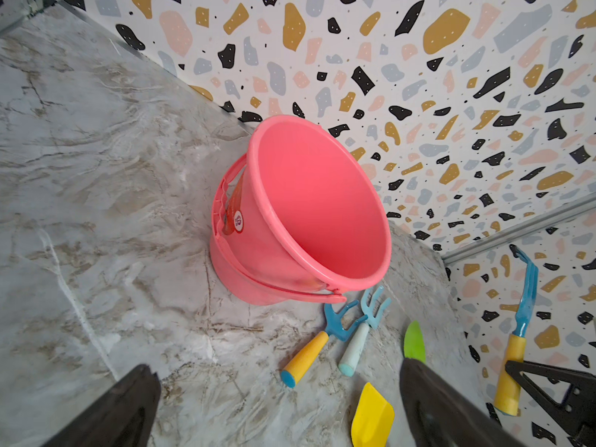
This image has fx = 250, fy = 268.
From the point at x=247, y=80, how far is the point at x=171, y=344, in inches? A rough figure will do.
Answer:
I get 18 inches.
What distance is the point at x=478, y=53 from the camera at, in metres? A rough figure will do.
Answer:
It's 0.47 metres away.
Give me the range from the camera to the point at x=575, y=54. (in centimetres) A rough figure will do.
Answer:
The point at x=575, y=54 sits about 47 centimetres away.
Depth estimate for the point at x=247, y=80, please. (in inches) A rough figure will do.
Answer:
Approximately 20 inches.
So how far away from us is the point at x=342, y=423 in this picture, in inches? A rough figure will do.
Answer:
Its depth is about 14 inches.
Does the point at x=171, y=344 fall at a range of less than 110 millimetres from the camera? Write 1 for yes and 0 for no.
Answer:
0
